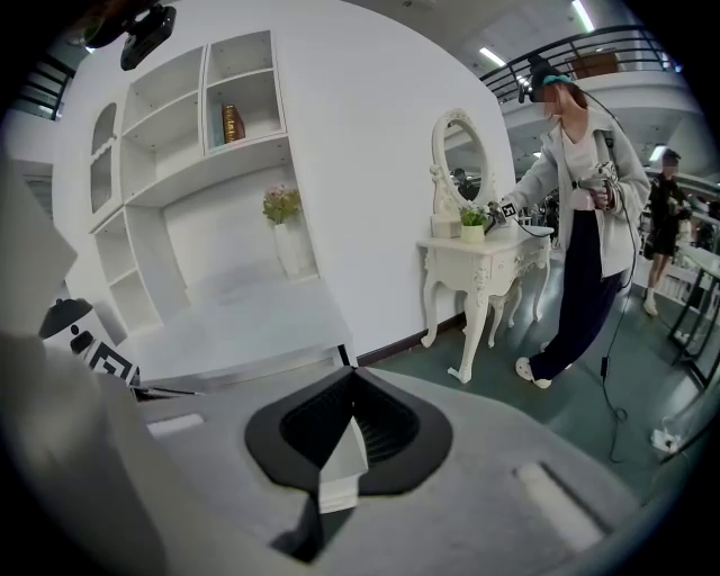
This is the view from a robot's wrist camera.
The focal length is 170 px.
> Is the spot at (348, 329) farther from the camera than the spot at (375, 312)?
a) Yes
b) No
b
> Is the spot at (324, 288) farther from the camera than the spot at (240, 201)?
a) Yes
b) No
b
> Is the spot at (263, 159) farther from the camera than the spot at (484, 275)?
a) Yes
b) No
b
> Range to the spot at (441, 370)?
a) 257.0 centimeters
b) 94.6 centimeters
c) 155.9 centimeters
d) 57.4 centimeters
b
